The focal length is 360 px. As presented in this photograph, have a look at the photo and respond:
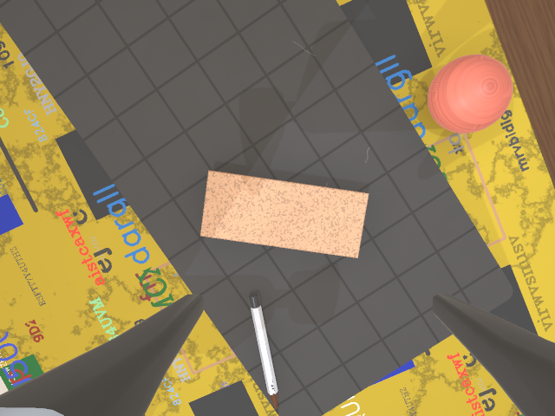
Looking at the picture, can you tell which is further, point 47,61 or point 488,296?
point 488,296

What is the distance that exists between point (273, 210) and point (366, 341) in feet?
0.478

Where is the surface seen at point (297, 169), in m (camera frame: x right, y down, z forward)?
(0.016, -0.033, 0.306)

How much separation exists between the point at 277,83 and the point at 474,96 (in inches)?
5.75

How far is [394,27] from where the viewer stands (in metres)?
0.296

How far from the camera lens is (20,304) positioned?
1.043ft

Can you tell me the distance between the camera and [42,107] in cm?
30.1

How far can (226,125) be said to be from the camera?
0.990ft

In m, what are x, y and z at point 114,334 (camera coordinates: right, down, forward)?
(-0.144, 0.112, 0.321)

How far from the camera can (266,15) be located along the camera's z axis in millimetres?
293

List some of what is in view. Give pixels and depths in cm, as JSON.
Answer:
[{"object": "pencil", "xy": [264, 347], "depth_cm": 31.2}, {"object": "box", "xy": [284, 214], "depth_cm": 28.9}, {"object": "ball", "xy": [470, 94], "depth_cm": 24.9}]

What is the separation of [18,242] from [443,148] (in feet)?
1.219

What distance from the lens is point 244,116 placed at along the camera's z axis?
0.301 metres

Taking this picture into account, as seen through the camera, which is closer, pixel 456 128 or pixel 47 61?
pixel 456 128

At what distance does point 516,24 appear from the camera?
1.075 metres

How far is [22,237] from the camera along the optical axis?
0.312 m

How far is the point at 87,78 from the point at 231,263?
19.4 cm

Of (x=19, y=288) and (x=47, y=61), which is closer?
(x=47, y=61)
